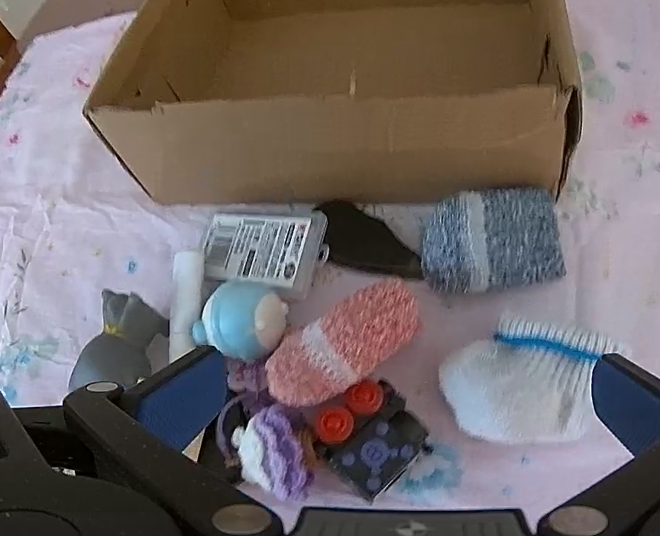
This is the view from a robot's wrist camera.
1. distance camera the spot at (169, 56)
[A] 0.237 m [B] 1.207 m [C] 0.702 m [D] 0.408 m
D
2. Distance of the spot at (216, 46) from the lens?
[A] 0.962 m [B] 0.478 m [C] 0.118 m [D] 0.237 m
B
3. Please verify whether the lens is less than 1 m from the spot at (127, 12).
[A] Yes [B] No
A
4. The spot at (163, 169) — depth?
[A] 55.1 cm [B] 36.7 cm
B
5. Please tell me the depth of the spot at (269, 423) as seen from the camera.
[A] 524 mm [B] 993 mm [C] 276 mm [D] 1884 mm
C
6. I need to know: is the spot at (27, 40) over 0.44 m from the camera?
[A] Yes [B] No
A
